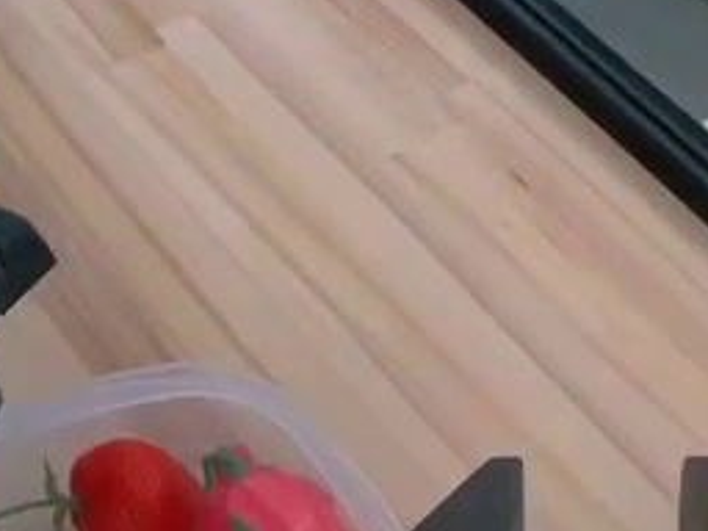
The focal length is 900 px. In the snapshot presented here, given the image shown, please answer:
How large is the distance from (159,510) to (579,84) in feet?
1.015

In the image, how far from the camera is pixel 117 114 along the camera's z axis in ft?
1.434

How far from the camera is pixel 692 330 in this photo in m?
0.395

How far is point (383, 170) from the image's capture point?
43.4 cm

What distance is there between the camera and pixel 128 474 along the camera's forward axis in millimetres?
293

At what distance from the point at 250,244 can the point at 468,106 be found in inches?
5.62

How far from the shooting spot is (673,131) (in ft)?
1.478

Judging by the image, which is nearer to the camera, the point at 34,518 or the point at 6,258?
the point at 6,258

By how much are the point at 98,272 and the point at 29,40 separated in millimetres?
139

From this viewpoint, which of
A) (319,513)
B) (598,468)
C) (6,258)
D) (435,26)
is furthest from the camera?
(435,26)

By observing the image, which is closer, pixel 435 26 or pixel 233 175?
pixel 233 175

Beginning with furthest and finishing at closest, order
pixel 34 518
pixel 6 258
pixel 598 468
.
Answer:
1. pixel 598 468
2. pixel 34 518
3. pixel 6 258

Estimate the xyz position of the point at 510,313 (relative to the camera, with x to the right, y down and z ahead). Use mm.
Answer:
(70, 21, 391)

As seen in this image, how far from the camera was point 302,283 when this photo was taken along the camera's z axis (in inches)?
15.38

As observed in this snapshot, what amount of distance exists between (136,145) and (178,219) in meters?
0.045

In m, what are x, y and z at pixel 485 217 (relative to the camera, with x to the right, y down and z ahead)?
(0.063, -0.023, 0.423)

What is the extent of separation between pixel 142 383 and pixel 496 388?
0.461 feet

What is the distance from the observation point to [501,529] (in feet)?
0.266

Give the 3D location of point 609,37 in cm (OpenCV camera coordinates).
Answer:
(55.7, -49.5, 191.0)

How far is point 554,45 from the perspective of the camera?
1.576 ft

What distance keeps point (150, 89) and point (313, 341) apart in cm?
15.5

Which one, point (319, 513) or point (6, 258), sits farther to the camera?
point (319, 513)

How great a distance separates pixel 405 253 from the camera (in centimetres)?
40.5
